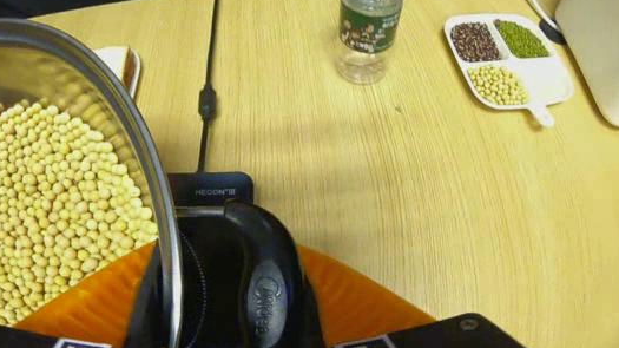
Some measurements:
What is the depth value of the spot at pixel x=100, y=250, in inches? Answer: The depth is 6.1 in.
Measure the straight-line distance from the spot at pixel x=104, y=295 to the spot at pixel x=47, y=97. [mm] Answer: About 144 mm.
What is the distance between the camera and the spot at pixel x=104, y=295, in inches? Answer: 3.7 in or so.
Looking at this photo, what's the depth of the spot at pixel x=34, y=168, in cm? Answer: 17.0 cm from the camera.
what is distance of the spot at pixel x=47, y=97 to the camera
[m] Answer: It's 0.171 m away.
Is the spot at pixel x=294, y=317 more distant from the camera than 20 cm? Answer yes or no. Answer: no
